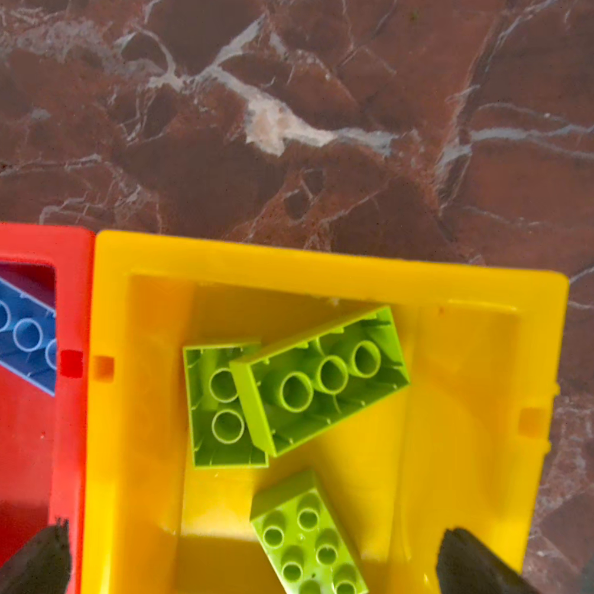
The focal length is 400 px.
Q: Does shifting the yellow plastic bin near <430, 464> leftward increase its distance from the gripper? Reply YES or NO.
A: NO
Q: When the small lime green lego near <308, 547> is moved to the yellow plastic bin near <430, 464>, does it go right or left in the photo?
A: right
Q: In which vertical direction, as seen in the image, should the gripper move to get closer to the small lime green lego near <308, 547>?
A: down
